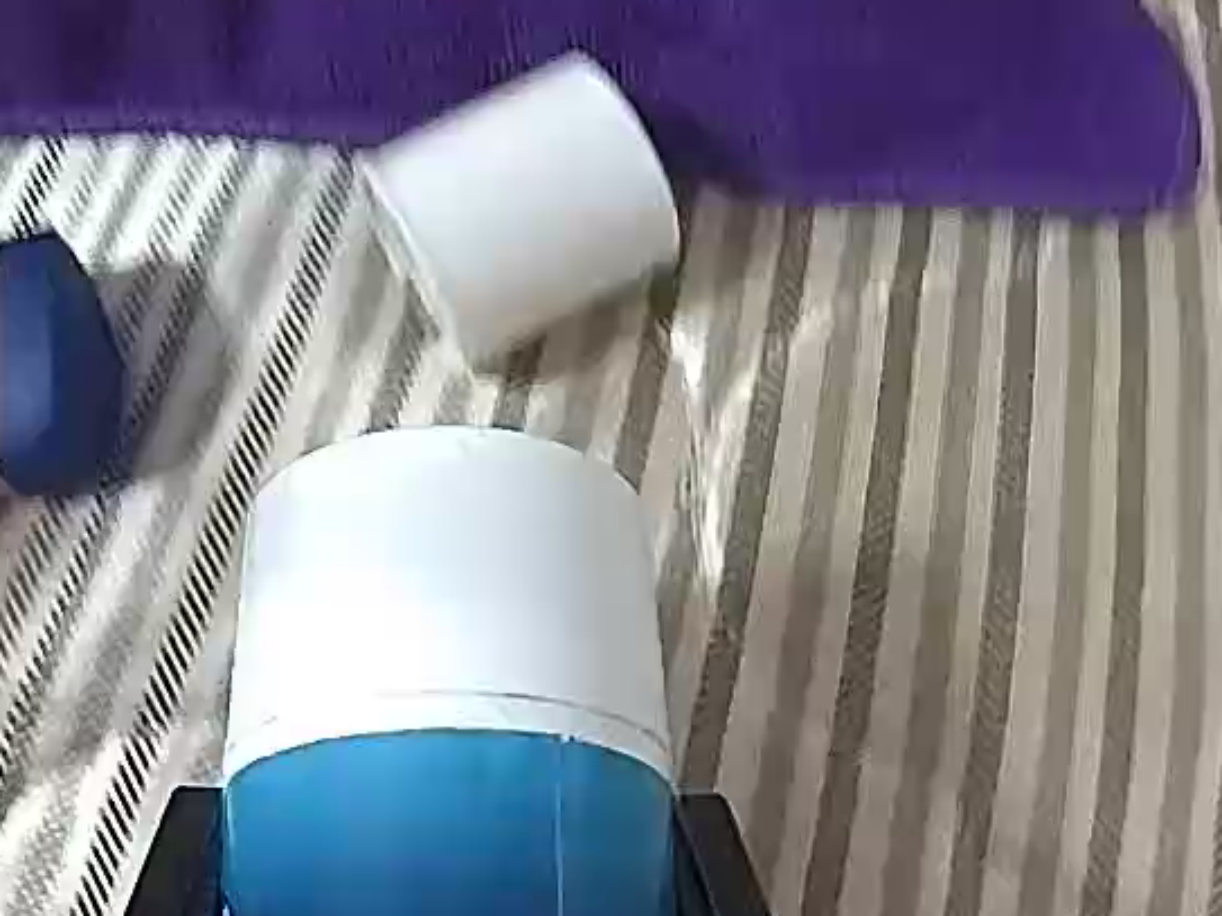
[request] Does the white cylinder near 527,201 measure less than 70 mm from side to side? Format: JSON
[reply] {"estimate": true}
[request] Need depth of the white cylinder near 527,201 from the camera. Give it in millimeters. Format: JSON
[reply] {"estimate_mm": 157}
